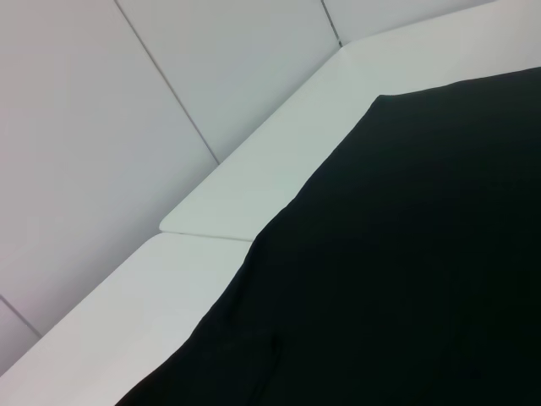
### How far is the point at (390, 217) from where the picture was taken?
approximately 50.5 centimeters

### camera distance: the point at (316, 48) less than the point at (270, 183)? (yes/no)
no

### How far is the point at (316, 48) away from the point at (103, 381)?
approximately 74.3 centimeters

